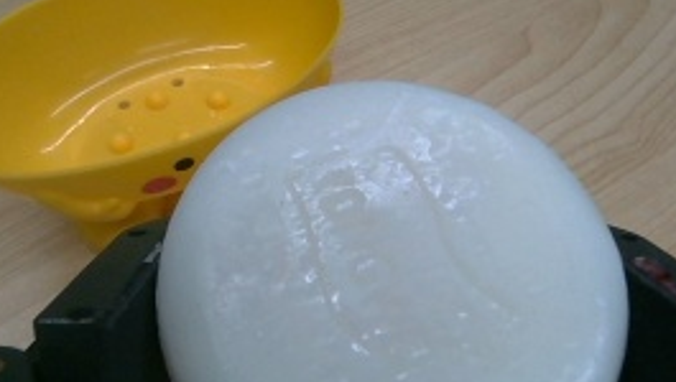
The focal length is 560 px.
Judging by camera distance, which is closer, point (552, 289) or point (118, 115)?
point (552, 289)

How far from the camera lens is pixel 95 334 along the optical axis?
6.3 cm

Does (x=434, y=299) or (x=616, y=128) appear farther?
(x=616, y=128)

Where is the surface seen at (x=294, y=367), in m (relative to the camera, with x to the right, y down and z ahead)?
(-0.005, 0.021, 0.065)

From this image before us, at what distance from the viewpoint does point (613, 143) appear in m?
0.237

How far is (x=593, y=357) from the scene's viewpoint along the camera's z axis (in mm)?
67

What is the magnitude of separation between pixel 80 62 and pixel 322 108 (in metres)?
0.132

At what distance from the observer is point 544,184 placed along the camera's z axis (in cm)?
7.8

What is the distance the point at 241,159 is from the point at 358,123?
0.017m

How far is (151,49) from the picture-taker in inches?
7.62

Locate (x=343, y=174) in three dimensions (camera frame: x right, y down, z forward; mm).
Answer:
(1, -2, 76)

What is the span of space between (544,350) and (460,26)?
225 mm

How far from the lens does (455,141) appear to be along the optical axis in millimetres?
79

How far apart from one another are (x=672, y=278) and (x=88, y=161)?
16.5 cm

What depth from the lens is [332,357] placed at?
66 millimetres

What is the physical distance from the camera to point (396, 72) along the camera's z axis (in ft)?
0.809

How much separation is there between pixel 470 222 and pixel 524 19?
232 mm

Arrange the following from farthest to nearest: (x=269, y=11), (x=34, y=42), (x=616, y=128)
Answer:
(x=616, y=128) → (x=269, y=11) → (x=34, y=42)

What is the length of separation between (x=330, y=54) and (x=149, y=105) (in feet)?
0.226

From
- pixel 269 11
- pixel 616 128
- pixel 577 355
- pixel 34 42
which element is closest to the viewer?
pixel 577 355

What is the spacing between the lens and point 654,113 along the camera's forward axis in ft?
0.817

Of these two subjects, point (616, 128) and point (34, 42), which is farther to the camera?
point (616, 128)

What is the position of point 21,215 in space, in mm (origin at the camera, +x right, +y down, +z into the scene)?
(-111, 9, 190)
